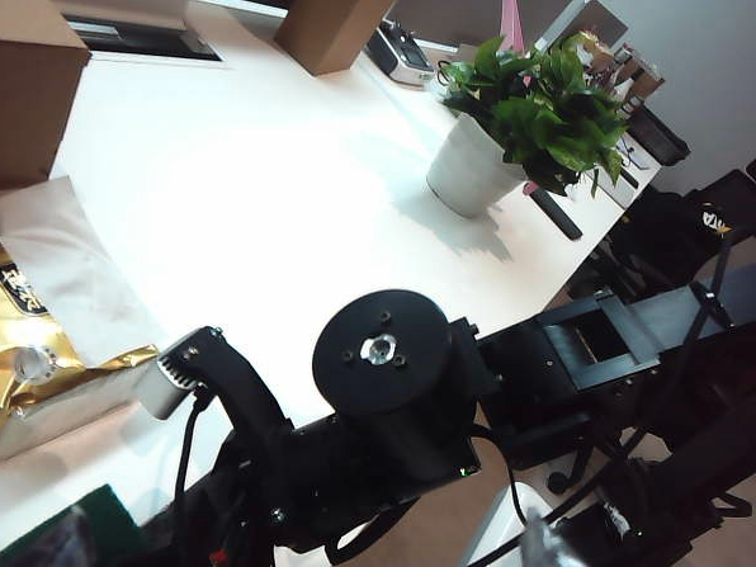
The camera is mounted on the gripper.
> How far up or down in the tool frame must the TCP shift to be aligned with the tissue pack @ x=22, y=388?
Down: 4.2 in
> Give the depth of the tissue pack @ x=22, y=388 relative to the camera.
Roughly 11.9 in
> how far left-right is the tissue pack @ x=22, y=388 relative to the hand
Left: 6.7 in
